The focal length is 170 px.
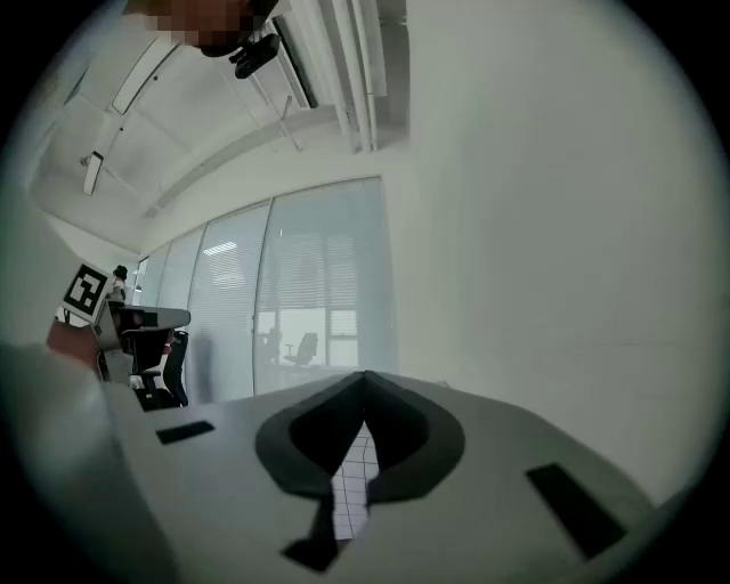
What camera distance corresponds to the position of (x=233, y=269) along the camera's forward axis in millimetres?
1345

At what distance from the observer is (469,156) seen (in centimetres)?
44.0

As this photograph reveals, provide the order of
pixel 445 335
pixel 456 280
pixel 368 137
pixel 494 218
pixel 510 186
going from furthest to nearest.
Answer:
pixel 368 137
pixel 445 335
pixel 456 280
pixel 494 218
pixel 510 186

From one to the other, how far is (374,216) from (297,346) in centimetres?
109.7

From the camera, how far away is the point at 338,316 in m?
1.113

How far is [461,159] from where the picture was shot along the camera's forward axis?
0.497m

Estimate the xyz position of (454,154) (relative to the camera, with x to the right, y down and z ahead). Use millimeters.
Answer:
(362, -541, 537)

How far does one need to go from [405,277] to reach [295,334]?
2.748 feet

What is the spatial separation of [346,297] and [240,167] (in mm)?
2417

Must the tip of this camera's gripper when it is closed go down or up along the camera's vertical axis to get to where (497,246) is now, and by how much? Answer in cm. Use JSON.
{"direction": "up", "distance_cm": 16.8}

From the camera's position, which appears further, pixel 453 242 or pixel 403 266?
pixel 403 266

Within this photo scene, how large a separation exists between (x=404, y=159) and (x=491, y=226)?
134.3 centimetres

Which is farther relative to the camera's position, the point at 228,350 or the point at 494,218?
the point at 228,350

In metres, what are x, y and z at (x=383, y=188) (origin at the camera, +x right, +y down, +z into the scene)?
(0.156, -0.809, 1.262)

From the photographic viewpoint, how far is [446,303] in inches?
34.86

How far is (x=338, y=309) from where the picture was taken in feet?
3.682

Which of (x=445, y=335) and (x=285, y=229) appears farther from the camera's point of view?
(x=285, y=229)

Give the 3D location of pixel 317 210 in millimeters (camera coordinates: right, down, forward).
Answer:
(-388, -654, 1325)

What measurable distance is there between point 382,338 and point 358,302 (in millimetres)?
273

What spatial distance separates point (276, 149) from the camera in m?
1.666

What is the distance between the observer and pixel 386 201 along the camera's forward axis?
4.037 feet

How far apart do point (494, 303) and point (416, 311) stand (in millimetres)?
606

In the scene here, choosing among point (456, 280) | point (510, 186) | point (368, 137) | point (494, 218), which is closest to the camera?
point (510, 186)

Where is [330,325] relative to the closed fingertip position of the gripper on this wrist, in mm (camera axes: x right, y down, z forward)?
(-219, 188, 1000)

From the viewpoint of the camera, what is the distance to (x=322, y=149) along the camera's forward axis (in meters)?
1.506

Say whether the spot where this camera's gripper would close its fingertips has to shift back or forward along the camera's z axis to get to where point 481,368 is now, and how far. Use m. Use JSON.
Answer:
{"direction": "forward", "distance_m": 0.373}

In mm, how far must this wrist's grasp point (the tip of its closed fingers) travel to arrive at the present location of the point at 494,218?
525
